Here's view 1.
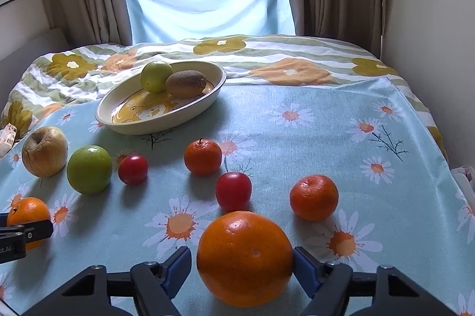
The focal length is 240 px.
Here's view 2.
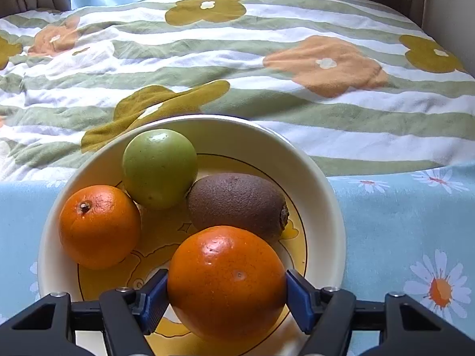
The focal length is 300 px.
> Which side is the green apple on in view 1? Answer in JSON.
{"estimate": "left"}
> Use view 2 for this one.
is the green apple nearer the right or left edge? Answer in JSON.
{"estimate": "left"}
